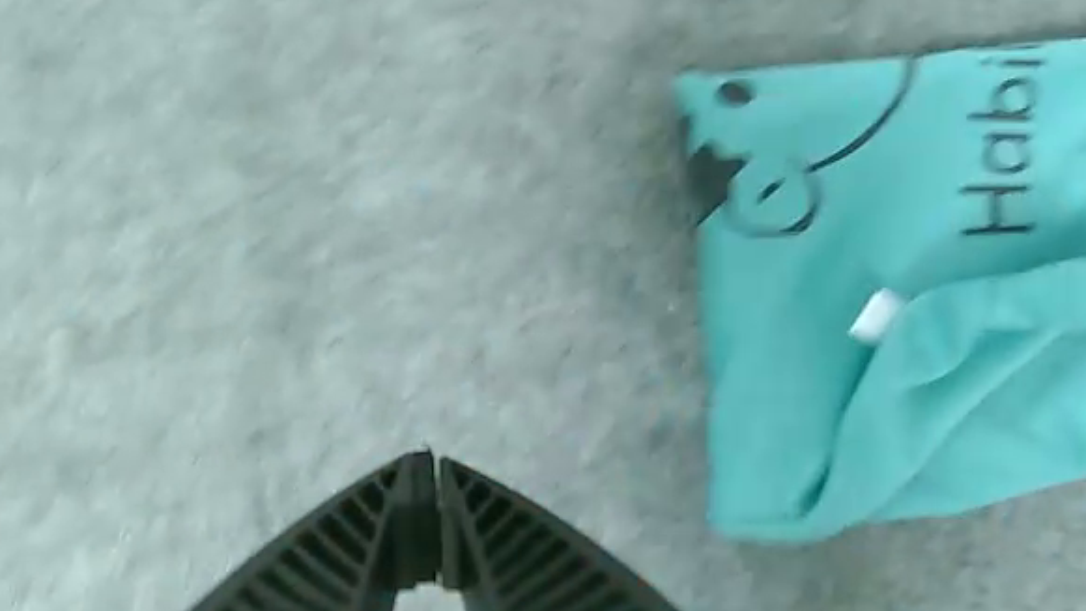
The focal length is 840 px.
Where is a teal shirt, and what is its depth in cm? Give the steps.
Position in the image: (890, 298)
Edges: (880, 59), (916, 514)
Size in the image = sqrt((916 - 880)^2 + (514 - 59)^2) = 456 px
Physical size ≈ 13.4 cm
Depth = focal length * physical size / size in the image = 840 * 13.4 / 456 = 24.7 cm
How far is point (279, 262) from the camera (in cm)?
28.5
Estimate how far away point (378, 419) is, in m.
0.283
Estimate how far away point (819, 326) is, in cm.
24.3
